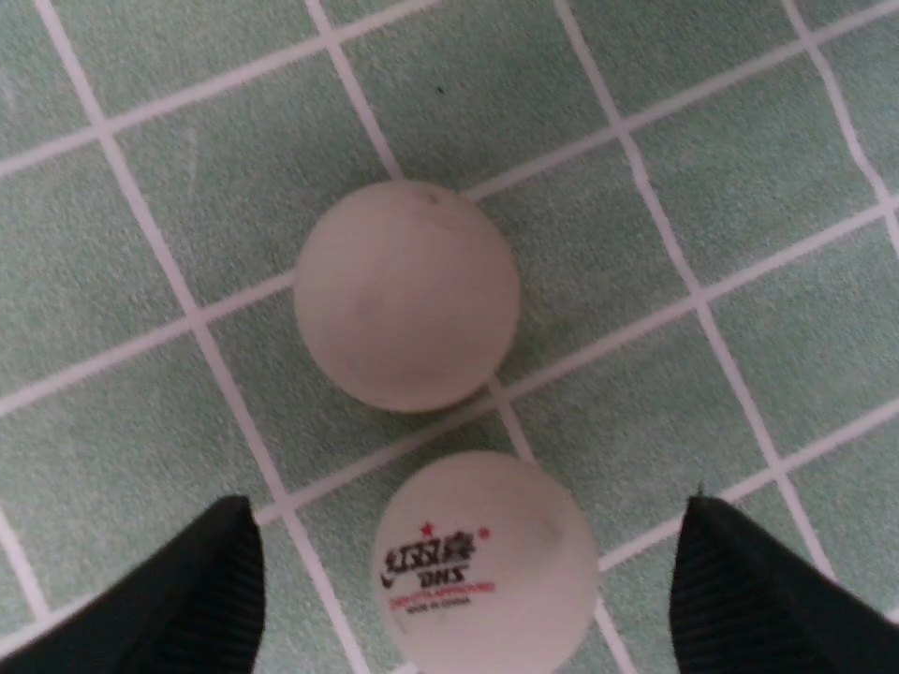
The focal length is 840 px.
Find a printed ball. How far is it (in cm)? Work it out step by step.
Pixel: (486, 563)
Edge pixels: (372, 562), (597, 562)
Apparent size = 597 - 372 = 225 px
Physical size ≈ 3.8 cm
Depth = focal length * physical size / apparent size = 840 * 3.8 / 225 = 14.2 cm
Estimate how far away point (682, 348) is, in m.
0.183
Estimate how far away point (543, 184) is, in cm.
18.1
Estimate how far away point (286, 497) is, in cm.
16.7
